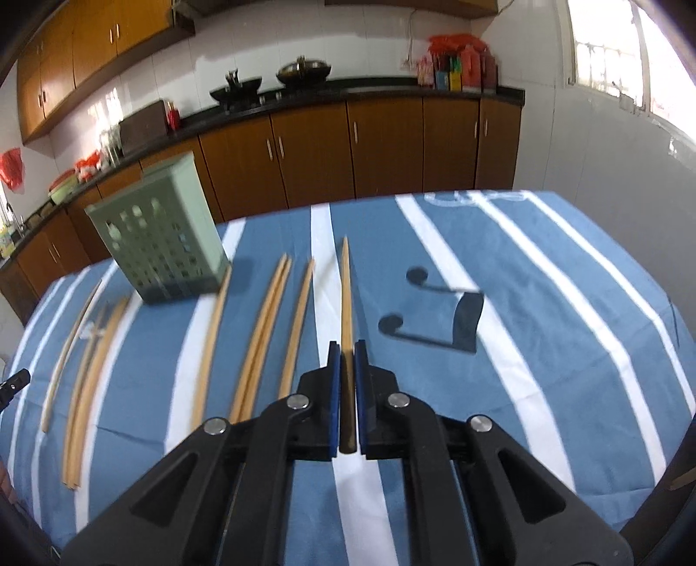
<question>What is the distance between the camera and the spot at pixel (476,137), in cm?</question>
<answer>130.3 centimetres</answer>
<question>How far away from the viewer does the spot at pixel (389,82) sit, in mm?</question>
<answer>1464 millimetres</answer>
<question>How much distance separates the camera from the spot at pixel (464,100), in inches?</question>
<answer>45.1 inches</answer>
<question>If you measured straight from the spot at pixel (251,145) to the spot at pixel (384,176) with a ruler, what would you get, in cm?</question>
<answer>73.7 centimetres</answer>
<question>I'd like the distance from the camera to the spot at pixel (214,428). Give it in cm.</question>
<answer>6.1 centimetres</answer>
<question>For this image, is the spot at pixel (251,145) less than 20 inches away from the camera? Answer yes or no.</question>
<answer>No</answer>
